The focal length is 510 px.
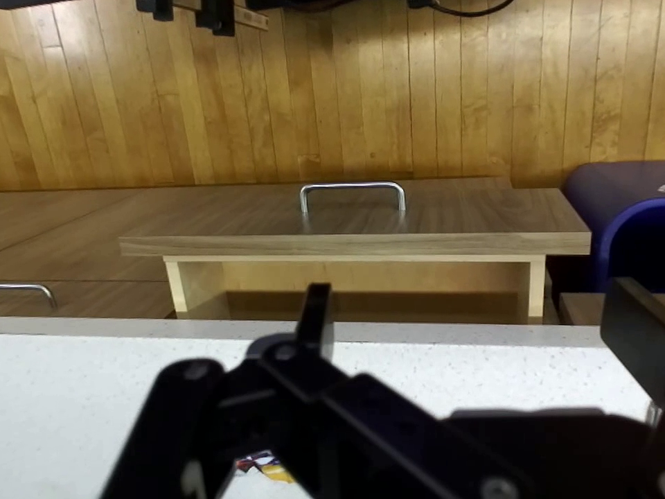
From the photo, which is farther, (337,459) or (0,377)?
(0,377)

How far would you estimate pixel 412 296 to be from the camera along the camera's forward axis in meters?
0.57

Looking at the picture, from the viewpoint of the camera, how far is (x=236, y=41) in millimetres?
1227

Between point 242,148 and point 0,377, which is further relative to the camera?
point 242,148

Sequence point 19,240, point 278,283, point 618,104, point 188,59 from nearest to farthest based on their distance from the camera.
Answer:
point 278,283 < point 19,240 < point 618,104 < point 188,59

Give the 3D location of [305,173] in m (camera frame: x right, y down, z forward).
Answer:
(-0.066, -0.194, 1.303)

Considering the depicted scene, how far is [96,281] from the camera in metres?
0.70

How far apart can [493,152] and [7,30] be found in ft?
4.12

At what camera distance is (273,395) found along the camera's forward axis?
112 millimetres

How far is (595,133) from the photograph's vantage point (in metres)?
1.10

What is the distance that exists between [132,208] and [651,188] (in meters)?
0.98

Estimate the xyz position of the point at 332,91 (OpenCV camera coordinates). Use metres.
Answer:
(0.002, -0.378, 1.214)

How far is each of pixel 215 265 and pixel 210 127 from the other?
2.677 ft

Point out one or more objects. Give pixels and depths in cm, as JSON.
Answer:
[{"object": "wood-plank floor", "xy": [376, 91], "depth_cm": 119.0}, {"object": "pulled-out wooden drawer", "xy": [452, 215], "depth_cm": 47.7}]

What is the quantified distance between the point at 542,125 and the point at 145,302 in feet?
3.05

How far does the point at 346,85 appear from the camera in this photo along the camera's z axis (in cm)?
120.1

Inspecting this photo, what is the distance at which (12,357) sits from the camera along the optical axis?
20.14 inches

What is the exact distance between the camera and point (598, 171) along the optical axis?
990 millimetres
